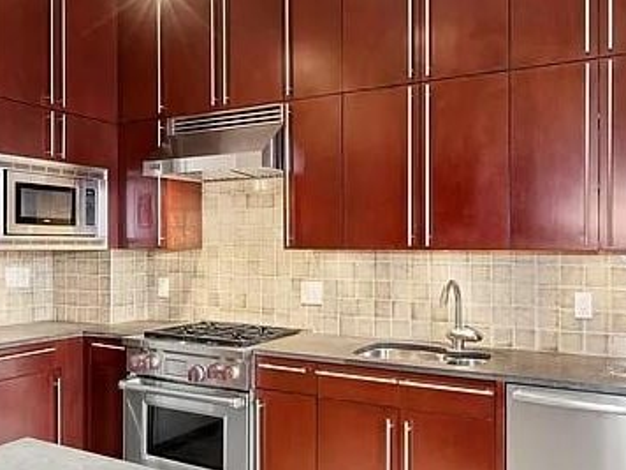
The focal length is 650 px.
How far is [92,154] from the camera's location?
3606 millimetres

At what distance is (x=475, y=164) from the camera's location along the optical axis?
2.84m

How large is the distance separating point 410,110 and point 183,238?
158cm

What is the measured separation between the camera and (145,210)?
3.73m

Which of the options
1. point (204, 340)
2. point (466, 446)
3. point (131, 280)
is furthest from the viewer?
point (131, 280)

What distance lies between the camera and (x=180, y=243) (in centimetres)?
378

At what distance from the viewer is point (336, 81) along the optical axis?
3.13 m

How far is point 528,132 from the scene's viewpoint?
273 cm

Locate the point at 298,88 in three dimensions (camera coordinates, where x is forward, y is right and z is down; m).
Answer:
(3.23, -0.08, -0.73)

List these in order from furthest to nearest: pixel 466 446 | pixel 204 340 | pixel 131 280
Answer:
pixel 131 280
pixel 204 340
pixel 466 446

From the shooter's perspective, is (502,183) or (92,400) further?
(92,400)

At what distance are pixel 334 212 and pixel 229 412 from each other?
108 centimetres

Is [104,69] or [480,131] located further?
[104,69]

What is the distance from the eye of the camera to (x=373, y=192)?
3.06 m

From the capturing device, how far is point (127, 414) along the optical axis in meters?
3.35

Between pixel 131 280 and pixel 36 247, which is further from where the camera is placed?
pixel 131 280

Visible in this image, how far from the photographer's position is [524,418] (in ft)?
8.07

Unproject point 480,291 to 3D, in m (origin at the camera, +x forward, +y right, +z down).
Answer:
(3.17, 0.80, 0.27)

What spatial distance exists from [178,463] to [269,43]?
2.18 m

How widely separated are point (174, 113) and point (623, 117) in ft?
7.29

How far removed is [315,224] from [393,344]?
702 mm

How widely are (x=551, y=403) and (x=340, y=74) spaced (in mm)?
1715

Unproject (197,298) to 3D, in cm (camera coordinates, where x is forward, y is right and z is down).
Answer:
(394, -71, 39)
